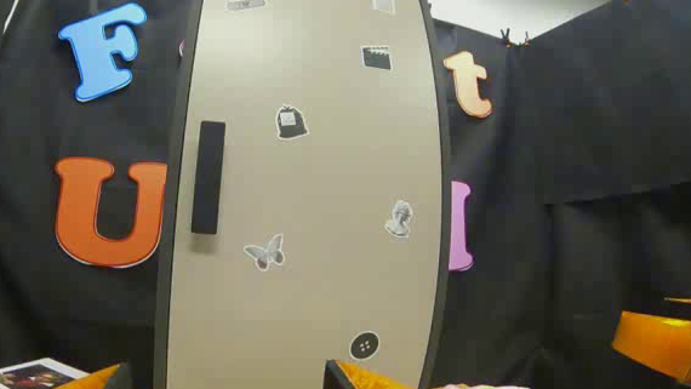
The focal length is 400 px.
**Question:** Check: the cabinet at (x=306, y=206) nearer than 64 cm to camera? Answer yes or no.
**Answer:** Yes.

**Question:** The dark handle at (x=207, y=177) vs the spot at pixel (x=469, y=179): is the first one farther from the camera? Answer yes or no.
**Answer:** No.

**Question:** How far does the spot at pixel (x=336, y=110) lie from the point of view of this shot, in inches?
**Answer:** Roughly 19.4 in.

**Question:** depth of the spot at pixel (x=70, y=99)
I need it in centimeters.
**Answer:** Roughly 80.7 cm.

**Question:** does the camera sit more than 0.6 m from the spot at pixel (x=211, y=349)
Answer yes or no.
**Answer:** No.

